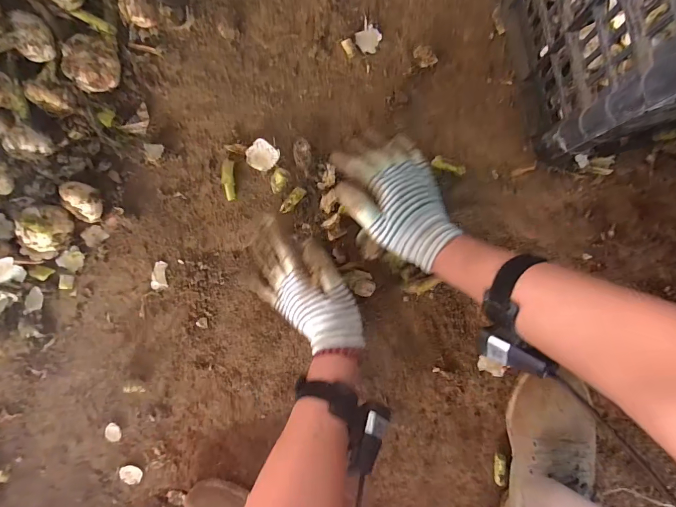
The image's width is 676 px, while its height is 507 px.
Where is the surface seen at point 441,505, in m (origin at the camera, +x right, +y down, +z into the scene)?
(0.138, 0.337, 0.476)

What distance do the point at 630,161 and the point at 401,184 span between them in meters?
0.267

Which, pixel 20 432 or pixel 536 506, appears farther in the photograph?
pixel 20 432

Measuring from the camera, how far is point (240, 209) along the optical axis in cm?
45.7

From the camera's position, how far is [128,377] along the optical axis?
47.6 cm

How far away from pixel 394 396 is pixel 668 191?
0.409 meters

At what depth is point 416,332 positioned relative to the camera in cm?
45.6

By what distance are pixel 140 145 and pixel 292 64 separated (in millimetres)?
224

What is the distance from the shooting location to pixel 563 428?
40.2cm

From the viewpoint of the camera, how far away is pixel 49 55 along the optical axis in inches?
16.21

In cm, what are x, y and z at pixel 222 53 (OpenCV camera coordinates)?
(-14.5, -25.2, 44.8)

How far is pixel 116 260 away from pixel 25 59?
255mm

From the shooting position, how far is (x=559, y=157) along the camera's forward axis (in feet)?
1.234

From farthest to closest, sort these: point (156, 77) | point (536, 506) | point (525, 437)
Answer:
1. point (156, 77)
2. point (525, 437)
3. point (536, 506)

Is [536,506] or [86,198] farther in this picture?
[86,198]

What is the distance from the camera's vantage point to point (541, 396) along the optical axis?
40.8 cm

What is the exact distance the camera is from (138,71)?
0.455m

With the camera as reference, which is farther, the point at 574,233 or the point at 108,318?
the point at 108,318

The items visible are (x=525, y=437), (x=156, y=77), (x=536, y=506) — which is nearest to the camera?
(x=536, y=506)

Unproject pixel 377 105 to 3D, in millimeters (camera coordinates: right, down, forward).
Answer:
(48, -182, 436)

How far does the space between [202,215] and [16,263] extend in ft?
0.790

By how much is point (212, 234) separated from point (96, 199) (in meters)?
0.146

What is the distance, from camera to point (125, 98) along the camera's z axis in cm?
46.2
